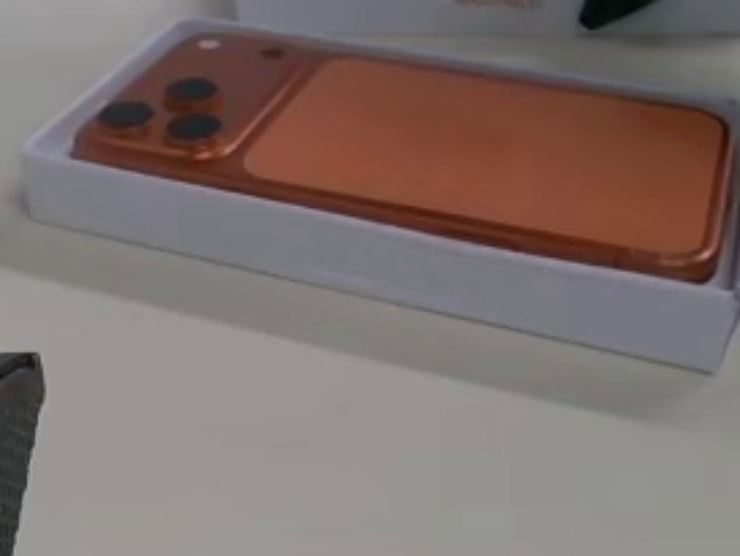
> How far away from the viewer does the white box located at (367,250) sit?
Its depth is about 24.5 centimetres.
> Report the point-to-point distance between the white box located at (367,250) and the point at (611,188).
About 6.1 centimetres.
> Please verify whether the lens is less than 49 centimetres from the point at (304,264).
Yes
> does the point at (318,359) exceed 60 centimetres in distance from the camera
No
